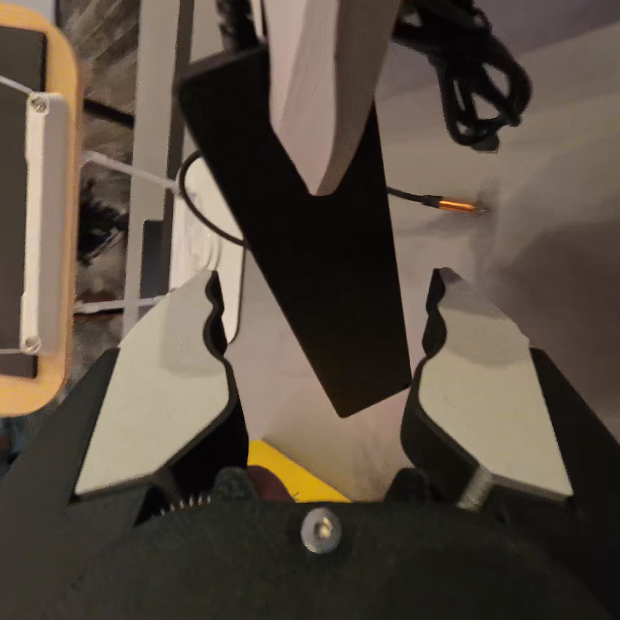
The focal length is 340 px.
Is point (x=108, y=28) further away from the camera than point (x=469, y=253)?
=> yes
Is point (x=562, y=329) further away from the camera than point (x=246, y=264)?
=> no
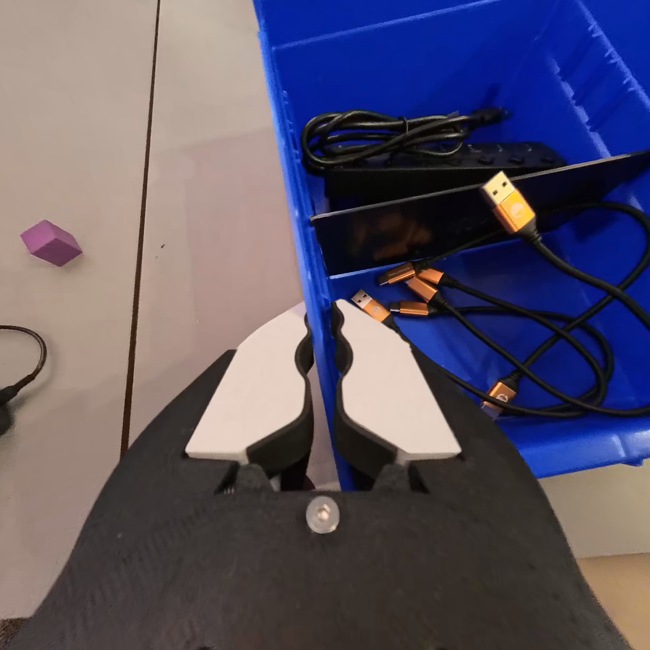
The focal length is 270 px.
Is point (x=368, y=224) further away from the camera than point (x=397, y=313)?
=> no
Is point (x=629, y=120) further away from the camera than point (x=86, y=136)?
=> no
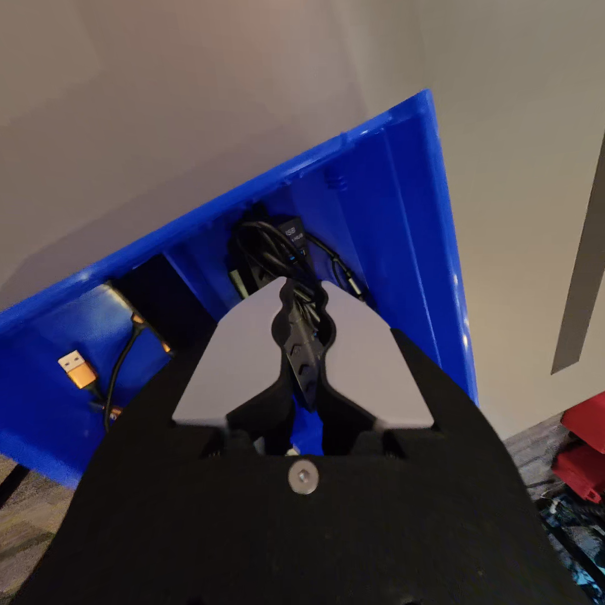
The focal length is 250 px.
Is point (x=440, y=419) further away from the camera than point (x=38, y=150)?
=> no
Is point (x=526, y=220) further away from the camera than point (x=454, y=364)?
=> yes
